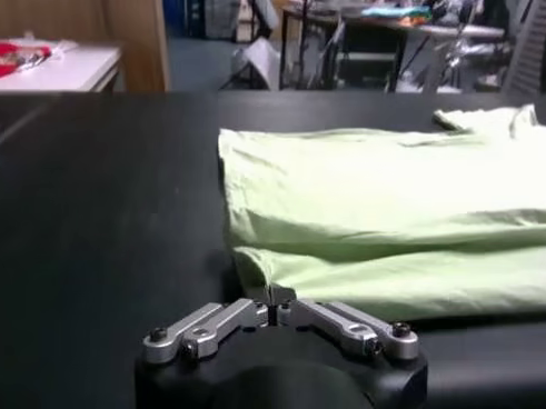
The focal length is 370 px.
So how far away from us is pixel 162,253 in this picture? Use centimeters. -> Pixel 162,253 sits about 28.9 centimeters away.
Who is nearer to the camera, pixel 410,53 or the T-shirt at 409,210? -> The T-shirt at 409,210, by the look of it.
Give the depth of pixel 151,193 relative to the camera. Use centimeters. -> Roughly 36.3 centimeters.
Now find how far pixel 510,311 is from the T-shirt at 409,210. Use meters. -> Approximately 0.113 meters.
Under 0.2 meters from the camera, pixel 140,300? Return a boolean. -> False
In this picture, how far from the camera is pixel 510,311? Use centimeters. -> Somewhere near 26.7 centimeters.
